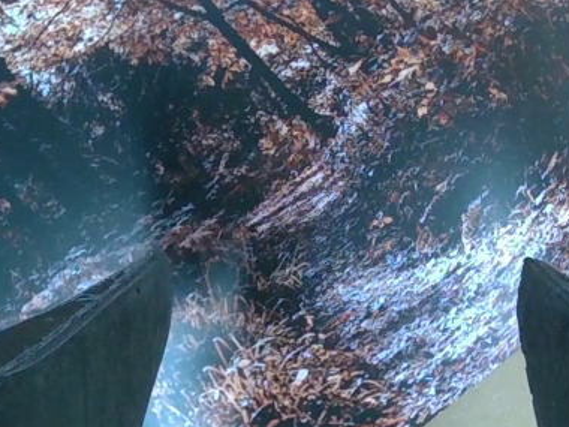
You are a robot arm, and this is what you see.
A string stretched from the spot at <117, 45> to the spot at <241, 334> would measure twelve centimetres.
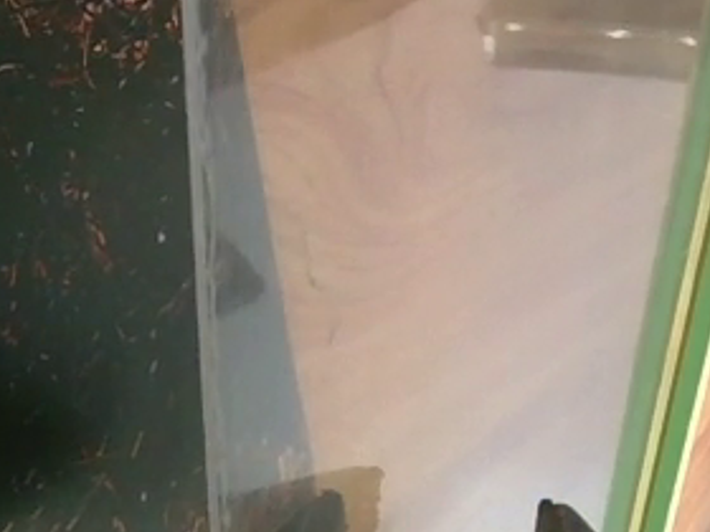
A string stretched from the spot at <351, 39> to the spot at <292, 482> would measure seven centimetres.
